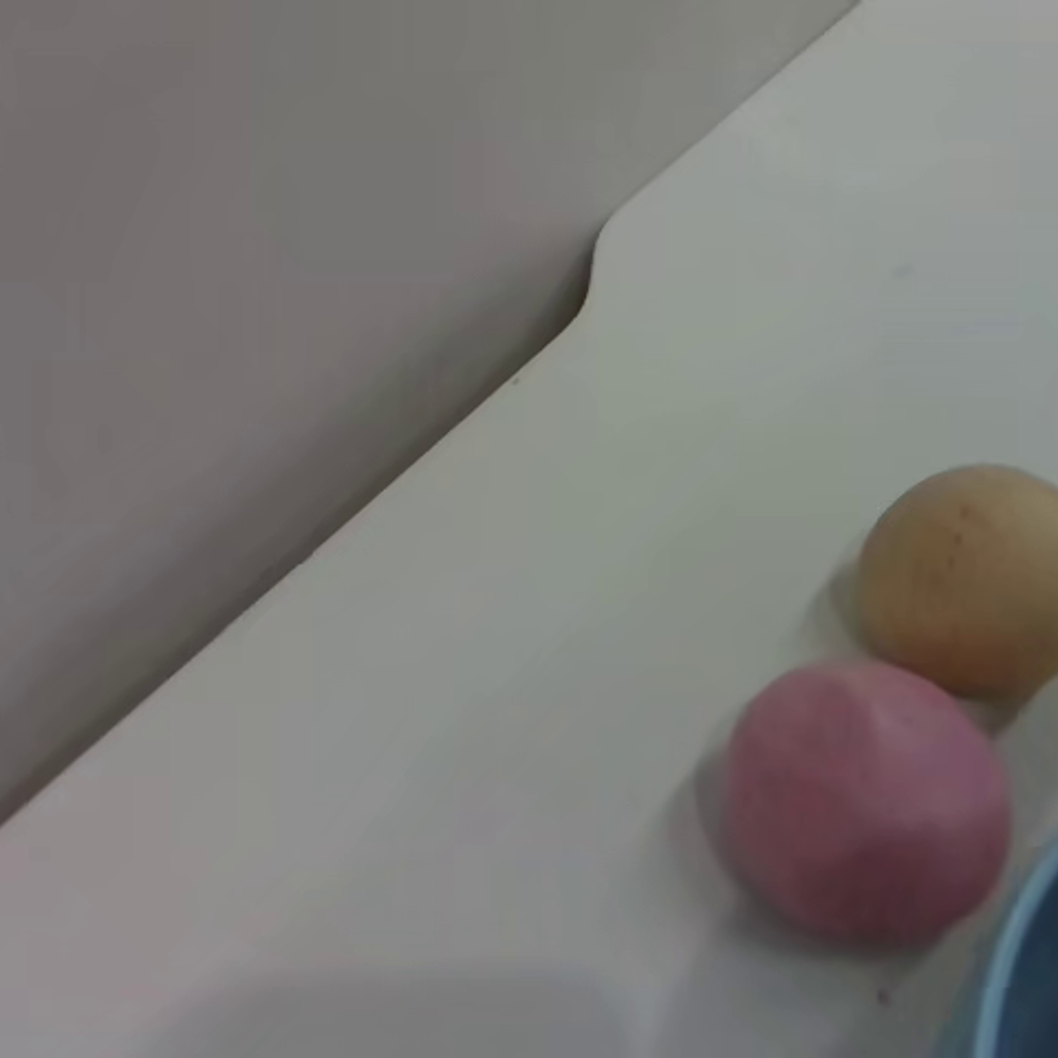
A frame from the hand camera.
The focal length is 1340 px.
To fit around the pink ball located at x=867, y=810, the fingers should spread 62 mm.
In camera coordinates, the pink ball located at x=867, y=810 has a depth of 285 mm.
